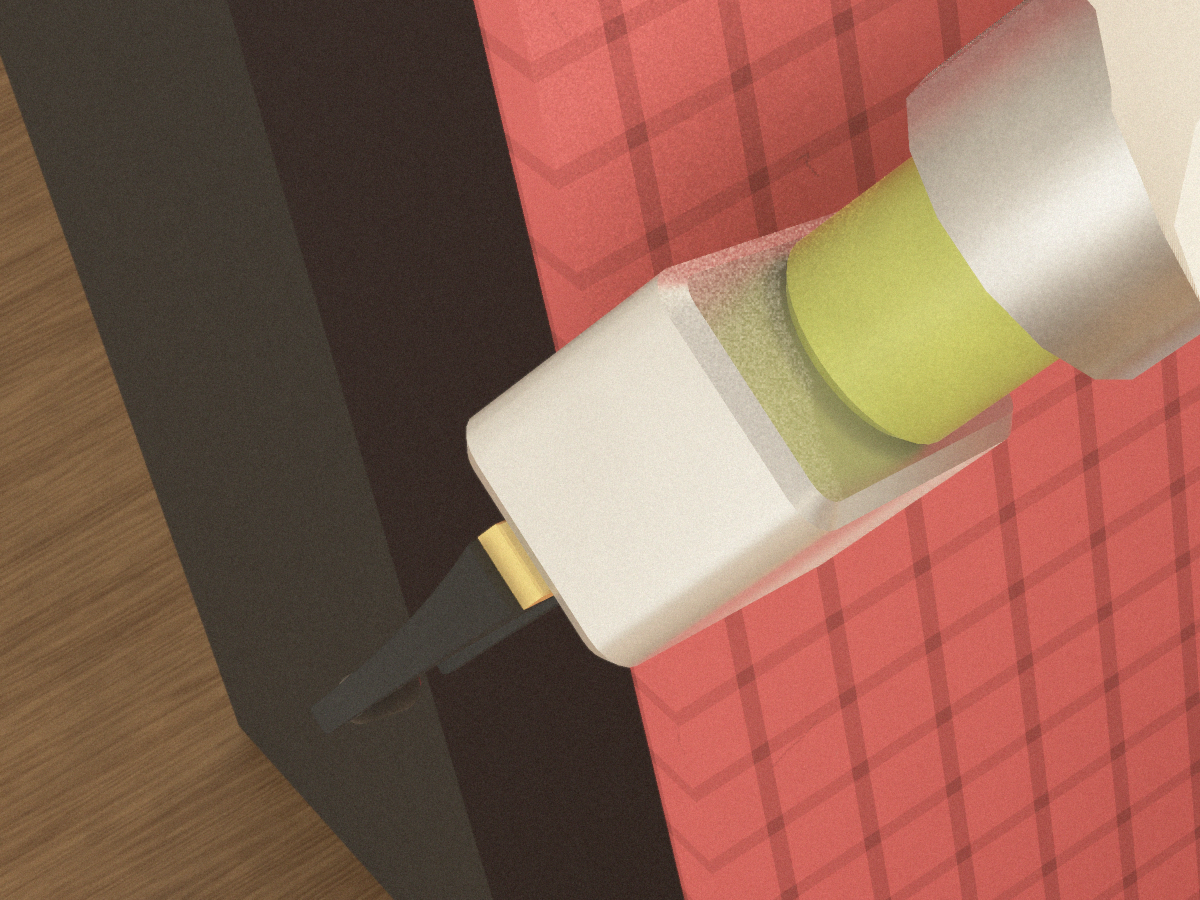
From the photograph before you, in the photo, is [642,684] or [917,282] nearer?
[917,282]

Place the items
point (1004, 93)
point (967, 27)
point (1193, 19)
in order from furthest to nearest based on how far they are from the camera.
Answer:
1. point (967, 27)
2. point (1004, 93)
3. point (1193, 19)

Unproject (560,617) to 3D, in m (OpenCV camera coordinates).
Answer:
(-0.022, 0.094, 1.814)

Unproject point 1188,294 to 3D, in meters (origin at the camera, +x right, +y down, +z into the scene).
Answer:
(0.104, -0.027, 0.568)

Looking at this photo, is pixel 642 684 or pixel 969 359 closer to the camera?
pixel 969 359

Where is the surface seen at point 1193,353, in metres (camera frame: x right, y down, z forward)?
(0.158, -0.026, 0.861)

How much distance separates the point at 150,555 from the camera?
95.60 inches

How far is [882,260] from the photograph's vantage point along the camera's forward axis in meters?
0.591

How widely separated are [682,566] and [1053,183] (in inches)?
3.85

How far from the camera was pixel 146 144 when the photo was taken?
1.719m

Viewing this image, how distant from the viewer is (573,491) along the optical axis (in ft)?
1.966

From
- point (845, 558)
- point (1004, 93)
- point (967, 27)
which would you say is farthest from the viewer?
point (845, 558)

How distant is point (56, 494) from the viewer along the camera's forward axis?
8.201 ft

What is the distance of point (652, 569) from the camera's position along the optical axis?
1.950 feet

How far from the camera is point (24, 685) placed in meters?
2.346

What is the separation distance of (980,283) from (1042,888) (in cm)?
40.2

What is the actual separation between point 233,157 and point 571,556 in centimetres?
102.2

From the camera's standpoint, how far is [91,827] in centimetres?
222.8

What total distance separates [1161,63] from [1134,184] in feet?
0.103

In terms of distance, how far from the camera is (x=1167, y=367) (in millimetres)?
857

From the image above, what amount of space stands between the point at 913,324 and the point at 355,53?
0.978m

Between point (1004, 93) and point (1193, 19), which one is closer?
point (1193, 19)

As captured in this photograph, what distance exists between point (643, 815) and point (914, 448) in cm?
134.5
